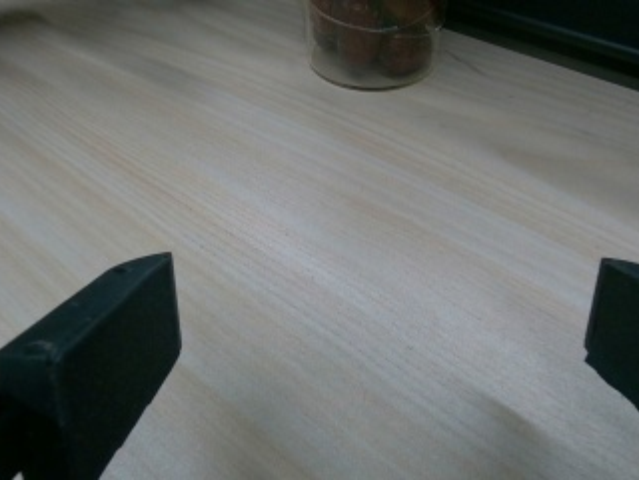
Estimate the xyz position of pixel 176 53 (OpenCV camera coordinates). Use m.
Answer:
(-0.075, -0.098, 0.231)

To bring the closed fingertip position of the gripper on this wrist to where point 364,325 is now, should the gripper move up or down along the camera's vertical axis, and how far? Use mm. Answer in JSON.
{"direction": "down", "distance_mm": 18}

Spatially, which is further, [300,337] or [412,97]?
[412,97]

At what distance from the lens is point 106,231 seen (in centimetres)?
15.3

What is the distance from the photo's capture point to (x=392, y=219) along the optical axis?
15.1 centimetres

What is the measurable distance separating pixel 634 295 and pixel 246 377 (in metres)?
0.09

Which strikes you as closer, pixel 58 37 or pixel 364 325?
pixel 364 325

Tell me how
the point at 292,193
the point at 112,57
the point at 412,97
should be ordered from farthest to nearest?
the point at 112,57 > the point at 412,97 > the point at 292,193

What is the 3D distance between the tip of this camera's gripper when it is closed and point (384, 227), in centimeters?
3.9

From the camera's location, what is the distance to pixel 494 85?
0.20 metres

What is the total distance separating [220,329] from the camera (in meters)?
0.13

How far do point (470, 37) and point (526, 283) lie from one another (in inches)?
6.18

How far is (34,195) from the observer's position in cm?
16.6

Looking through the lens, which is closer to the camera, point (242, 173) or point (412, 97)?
point (242, 173)

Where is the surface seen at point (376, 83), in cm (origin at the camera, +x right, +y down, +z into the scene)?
(2.6, -7.2, 19.8)

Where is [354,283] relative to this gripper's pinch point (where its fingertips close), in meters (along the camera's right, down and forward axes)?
(-0.003, 0.007, 0.023)

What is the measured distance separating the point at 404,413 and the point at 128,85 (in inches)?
7.65

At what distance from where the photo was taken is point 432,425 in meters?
0.11

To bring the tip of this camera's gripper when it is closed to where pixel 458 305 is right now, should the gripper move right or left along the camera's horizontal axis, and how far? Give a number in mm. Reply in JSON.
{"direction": "right", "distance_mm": 27}

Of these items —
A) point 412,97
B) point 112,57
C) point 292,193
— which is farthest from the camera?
point 112,57

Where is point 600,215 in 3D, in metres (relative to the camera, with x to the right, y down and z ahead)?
(0.099, -0.009, 0.148)

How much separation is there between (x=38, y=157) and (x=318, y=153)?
113 mm

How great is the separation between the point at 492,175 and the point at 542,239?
0.108 feet

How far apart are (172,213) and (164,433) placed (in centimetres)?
7.6

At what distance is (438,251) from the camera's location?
0.14 metres

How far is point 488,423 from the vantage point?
107 millimetres

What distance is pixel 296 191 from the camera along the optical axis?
161 millimetres
